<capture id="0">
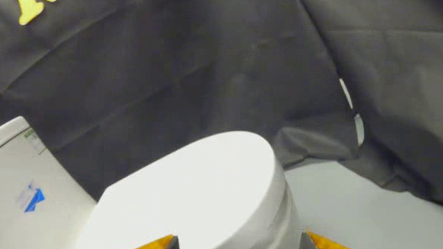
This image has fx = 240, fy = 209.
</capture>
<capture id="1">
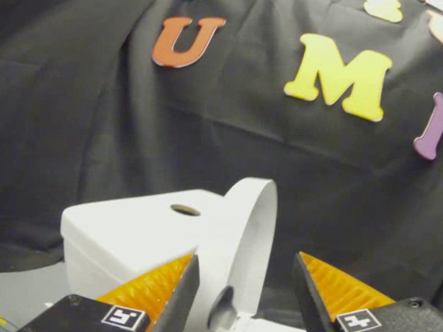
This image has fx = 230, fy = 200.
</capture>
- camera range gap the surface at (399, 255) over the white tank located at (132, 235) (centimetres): 50.6
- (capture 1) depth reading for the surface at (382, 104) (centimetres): 70.9
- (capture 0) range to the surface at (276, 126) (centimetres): 109.1
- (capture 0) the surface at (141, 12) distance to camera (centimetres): 80.3
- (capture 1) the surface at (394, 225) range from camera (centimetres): 72.6
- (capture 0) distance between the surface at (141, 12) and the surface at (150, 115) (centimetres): 49.0
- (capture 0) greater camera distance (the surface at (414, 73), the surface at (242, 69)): surface at (242, 69)
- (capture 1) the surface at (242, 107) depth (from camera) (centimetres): 89.8
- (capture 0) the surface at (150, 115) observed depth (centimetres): 99.1
